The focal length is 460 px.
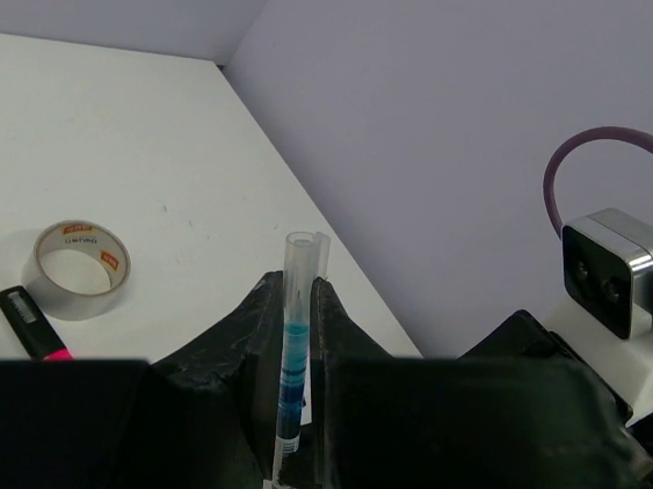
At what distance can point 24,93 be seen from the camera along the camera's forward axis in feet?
1.722

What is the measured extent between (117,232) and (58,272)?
0.281ft

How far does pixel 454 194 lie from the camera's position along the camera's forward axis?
713 millimetres

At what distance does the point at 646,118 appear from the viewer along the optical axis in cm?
56.3

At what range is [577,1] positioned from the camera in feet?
1.880

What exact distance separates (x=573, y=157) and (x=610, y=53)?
13.1cm

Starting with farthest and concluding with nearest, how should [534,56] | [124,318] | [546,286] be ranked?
[546,286]
[534,56]
[124,318]

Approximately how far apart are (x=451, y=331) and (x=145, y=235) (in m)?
0.509

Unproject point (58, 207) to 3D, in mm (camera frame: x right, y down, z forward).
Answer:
(-285, -39, 473)

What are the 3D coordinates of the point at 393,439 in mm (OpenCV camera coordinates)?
(5, 13, 31)

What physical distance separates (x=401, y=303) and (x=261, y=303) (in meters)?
0.708

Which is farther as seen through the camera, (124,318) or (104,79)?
(104,79)

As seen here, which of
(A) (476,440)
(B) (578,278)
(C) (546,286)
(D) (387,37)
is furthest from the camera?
(D) (387,37)

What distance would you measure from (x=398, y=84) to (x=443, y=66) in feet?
0.248

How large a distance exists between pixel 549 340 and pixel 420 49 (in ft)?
1.976

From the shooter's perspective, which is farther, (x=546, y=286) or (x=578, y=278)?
(x=546, y=286)

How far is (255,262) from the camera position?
0.622 m

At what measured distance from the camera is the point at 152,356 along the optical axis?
1.478ft

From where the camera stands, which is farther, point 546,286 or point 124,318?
point 546,286

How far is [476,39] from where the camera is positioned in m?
0.646

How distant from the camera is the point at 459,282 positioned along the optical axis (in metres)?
0.739

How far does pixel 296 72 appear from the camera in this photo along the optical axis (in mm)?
817

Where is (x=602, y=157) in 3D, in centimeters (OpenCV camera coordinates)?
(36.0, -11.4, 59.6)
